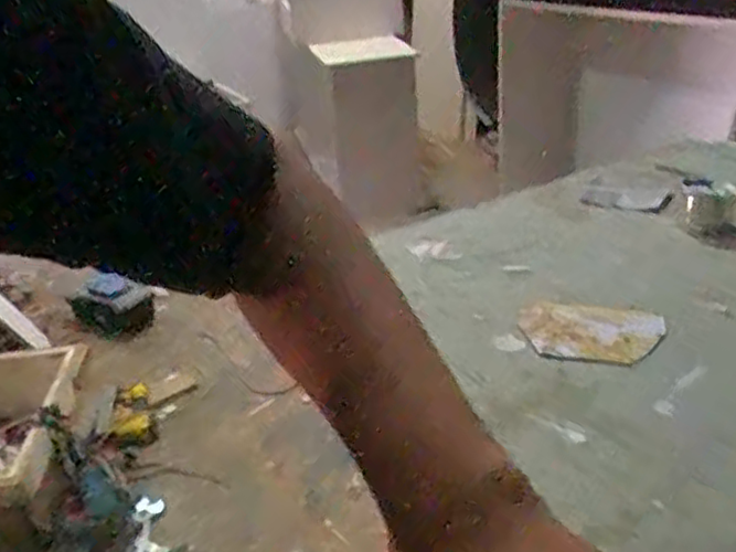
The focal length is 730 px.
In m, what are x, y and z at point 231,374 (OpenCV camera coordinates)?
(-0.415, 0.299, 2.213)

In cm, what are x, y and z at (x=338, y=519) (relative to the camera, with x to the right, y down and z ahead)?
(-6.8, 55.9, 167.7)

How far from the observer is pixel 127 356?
234.7 cm

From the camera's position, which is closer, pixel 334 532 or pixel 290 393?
pixel 334 532

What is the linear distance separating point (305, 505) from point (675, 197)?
1.12 m

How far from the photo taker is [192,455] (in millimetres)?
1961

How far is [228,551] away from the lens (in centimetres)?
168.6

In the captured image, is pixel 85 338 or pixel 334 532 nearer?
pixel 334 532

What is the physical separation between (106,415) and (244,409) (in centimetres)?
41.2

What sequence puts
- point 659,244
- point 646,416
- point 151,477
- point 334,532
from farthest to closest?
point 151,477 → point 334,532 → point 659,244 → point 646,416

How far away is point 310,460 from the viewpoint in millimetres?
1858

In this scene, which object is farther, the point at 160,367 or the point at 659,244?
the point at 160,367

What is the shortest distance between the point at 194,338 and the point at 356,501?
3.026ft

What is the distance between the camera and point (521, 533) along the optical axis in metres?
0.26

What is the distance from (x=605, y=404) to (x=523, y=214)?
513mm

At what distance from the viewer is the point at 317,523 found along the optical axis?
5.543ft

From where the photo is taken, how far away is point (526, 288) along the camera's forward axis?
0.89 m

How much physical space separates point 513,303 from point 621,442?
0.24 meters

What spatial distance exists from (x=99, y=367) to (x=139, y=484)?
1.830ft

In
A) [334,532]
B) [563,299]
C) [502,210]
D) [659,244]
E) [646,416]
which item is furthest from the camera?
[334,532]

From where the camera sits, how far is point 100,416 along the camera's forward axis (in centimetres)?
211.8

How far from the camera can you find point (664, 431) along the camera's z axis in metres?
0.67

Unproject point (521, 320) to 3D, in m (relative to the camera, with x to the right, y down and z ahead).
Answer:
(0.178, 0.052, 0.843)
